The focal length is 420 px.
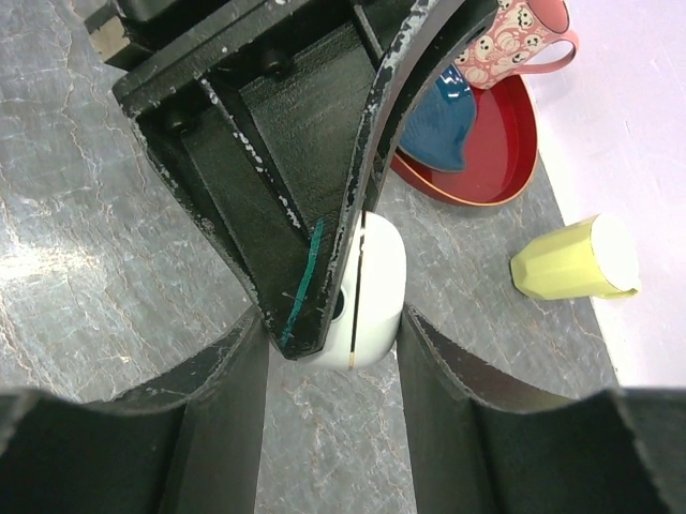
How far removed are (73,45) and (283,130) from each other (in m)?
0.32

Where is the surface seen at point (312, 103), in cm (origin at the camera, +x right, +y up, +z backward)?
(-0.7, 4.0, -10.8)

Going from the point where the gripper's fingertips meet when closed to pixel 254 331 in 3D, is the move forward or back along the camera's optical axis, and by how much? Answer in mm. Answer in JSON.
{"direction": "back", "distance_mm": 32}

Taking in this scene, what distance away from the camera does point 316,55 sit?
4.12 inches

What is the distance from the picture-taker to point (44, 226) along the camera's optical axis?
0.29 meters

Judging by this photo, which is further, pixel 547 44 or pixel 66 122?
pixel 547 44

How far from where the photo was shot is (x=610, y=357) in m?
0.58

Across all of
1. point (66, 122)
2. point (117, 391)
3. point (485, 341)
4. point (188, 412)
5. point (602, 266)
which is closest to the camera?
point (188, 412)

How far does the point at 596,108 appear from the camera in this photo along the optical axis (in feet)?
1.88

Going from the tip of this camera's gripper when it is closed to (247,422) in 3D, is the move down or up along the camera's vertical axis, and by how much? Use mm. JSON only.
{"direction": "down", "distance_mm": 19}

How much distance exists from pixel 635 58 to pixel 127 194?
2.013 ft

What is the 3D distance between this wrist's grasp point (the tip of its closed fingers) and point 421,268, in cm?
31.0

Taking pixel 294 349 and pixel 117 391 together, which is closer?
pixel 294 349

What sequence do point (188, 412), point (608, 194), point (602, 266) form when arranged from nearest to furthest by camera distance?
point (188, 412) < point (602, 266) < point (608, 194)

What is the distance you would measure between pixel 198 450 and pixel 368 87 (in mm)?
88

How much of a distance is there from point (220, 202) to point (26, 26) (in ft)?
1.07

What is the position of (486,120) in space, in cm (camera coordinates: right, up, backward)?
(19.7, 18.7, -56.7)

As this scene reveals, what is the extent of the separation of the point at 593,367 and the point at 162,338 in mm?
531

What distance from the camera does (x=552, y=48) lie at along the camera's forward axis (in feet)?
1.83

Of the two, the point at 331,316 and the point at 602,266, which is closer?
the point at 331,316

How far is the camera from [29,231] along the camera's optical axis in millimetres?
284

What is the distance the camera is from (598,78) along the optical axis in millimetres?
565

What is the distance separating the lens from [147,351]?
301 millimetres

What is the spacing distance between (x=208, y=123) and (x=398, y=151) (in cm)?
35.1

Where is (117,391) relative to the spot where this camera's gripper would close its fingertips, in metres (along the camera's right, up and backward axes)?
(-0.152, -0.071, -0.137)

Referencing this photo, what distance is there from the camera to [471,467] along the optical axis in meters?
0.07

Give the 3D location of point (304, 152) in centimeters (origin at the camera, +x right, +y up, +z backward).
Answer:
(-1.0, 2.8, -11.1)
